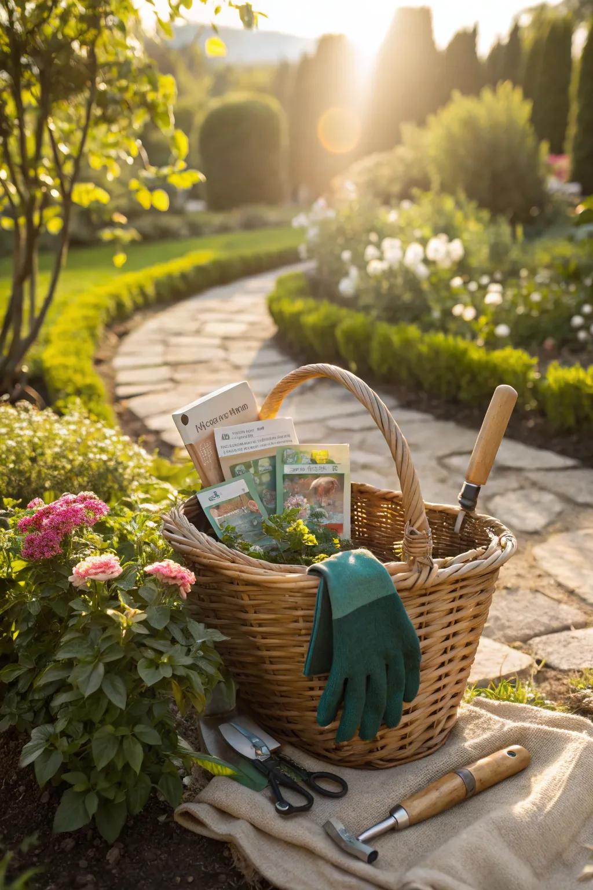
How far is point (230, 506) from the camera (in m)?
2.14
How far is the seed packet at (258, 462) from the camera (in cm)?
222.5
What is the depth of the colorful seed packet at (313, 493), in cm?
221.9
